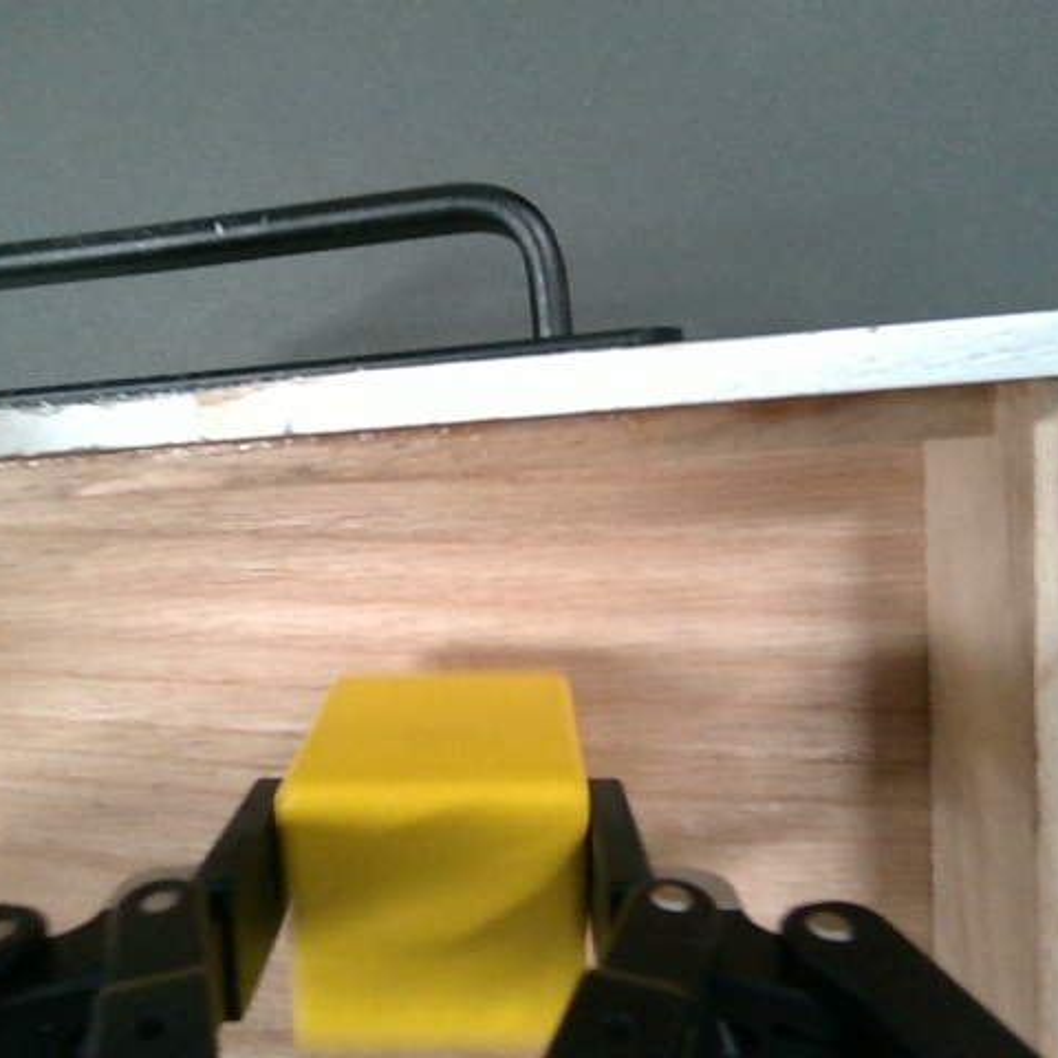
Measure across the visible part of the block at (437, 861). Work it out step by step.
Actual size ~ 4.8 cm
Endpoints: (286, 864), (583, 859)
Apparent size = sqrt((583 - 286)**2 + (864 - 859)**2) = 297 px
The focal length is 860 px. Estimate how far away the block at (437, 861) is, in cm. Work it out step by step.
Depth = focal length * actual size / apparent size = 860 * 4.8 / 297 = 13.9 cm
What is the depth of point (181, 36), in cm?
28.5
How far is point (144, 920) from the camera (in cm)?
11.1
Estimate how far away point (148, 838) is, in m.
0.221
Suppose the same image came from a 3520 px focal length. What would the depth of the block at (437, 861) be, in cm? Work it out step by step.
Depth = focal length * actual size / apparent size = 3520 * 4.8 / 297 = 56.9 cm
